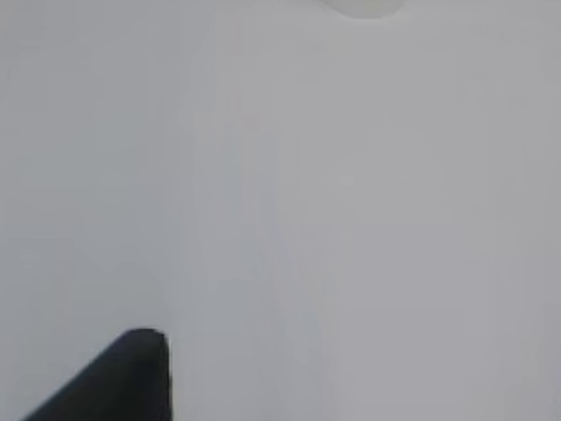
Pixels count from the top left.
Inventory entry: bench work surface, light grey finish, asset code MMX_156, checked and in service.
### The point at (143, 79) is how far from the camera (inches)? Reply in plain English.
18.5in or so.

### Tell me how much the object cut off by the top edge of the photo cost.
The photo can't show what it cost, so I can't tell.

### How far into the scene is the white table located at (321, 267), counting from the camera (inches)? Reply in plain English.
The depth is 15.7in.

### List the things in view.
I can see a pale surface, a whitish rounded object cut off at the top, and a dark gripper part at the lower left.

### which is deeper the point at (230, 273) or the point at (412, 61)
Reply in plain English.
the point at (412, 61)

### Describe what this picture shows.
A plain, pale grey-white surface fills most of the view, with a dark gripper part at the lower left and a whitish, rounded object partly visible at the top.

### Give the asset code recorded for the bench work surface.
MMX_156

